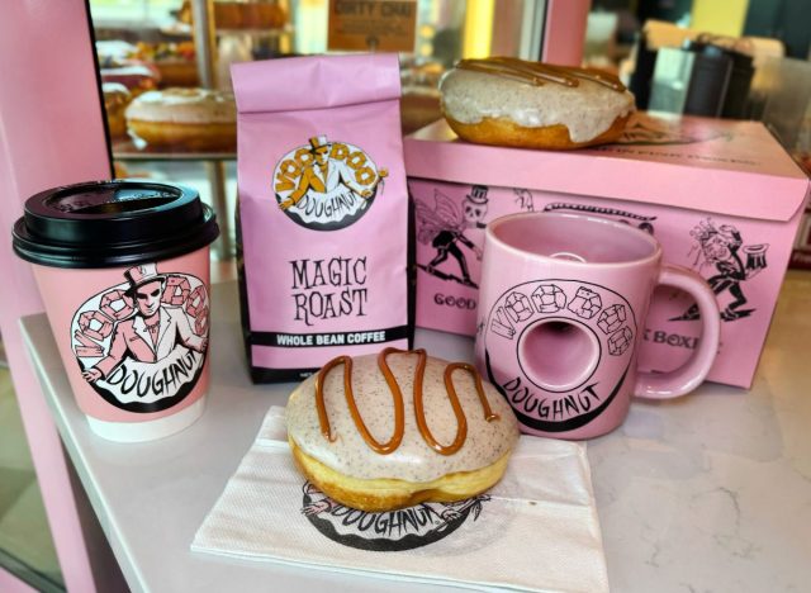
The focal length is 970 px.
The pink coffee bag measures 8.9 centimetres across.
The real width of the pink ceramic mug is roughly 11.2 centimetres.
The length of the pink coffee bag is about 16.6 centimetres.
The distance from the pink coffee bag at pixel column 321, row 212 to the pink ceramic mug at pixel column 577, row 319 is 14.5 centimetres.
